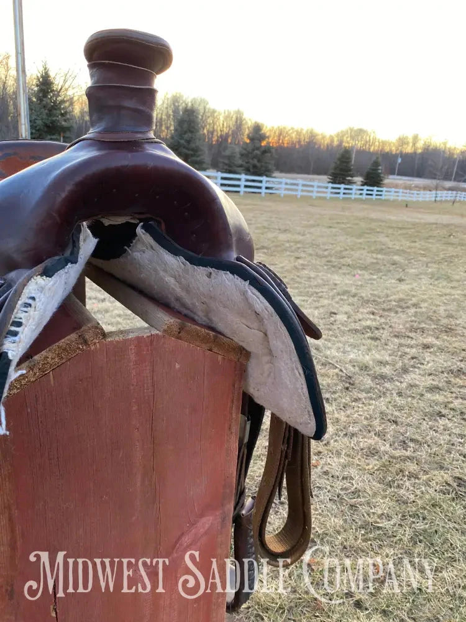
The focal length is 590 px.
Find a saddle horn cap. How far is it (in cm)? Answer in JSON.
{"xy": [129, 49], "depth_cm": 69.3}
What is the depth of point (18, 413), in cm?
65.0
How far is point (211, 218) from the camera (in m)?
0.721
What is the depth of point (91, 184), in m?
0.646
